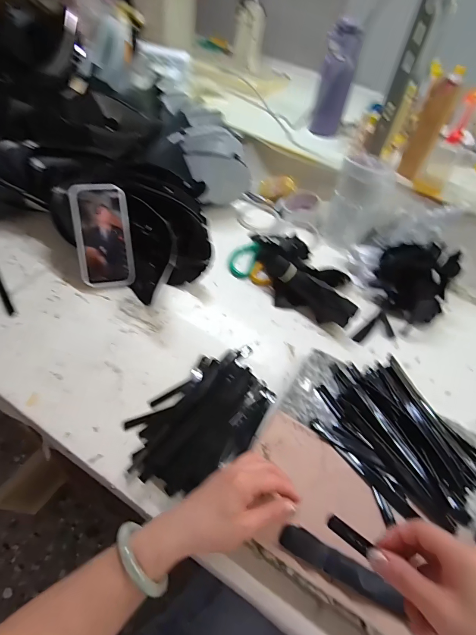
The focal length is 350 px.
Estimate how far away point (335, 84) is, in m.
0.770
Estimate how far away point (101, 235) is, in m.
0.597
